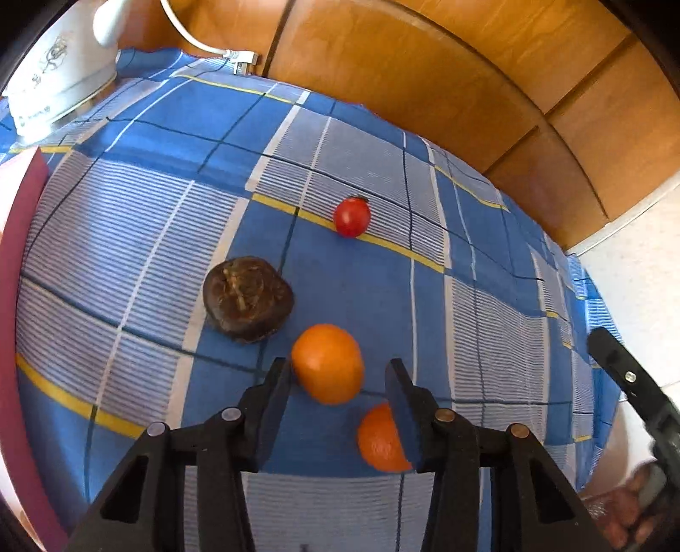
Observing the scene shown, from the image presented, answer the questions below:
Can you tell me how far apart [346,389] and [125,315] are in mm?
120

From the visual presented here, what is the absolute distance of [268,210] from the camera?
165mm

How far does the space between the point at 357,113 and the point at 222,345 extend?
0.30m

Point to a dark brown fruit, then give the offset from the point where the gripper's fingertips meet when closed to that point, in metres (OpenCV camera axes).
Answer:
(247, 297), offset (-0.041, -0.034, -0.015)

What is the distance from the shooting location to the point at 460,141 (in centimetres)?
32.5

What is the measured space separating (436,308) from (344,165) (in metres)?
0.15

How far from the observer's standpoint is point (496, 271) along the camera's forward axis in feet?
0.84

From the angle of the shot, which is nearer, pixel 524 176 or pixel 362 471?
pixel 362 471

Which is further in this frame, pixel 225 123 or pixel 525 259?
pixel 525 259

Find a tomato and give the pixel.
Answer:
(352, 216)

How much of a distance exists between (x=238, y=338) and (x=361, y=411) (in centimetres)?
7.9

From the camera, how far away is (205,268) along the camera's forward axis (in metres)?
0.13

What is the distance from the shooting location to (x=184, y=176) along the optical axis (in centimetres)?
14.5

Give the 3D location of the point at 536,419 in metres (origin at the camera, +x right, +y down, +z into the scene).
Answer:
(0.219, 0.136, 0.202)

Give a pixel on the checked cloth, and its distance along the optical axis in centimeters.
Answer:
(127, 237), 11.5 centimeters

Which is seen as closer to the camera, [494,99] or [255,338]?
[255,338]

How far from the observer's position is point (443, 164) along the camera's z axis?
297 mm

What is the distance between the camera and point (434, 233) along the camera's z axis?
227 mm

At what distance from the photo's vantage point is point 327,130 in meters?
0.23

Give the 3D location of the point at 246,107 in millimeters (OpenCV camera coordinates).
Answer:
(-90, -187, 197)
